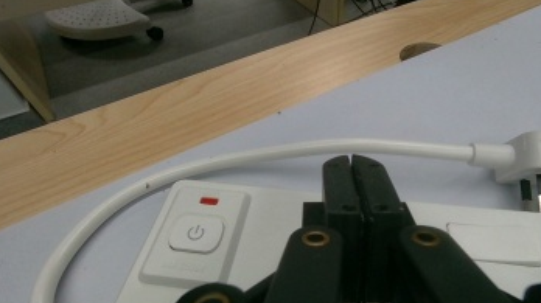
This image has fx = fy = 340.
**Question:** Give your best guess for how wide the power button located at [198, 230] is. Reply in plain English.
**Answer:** From the image, the width of the power button located at [198, 230] is estimated at 1.7 cm.

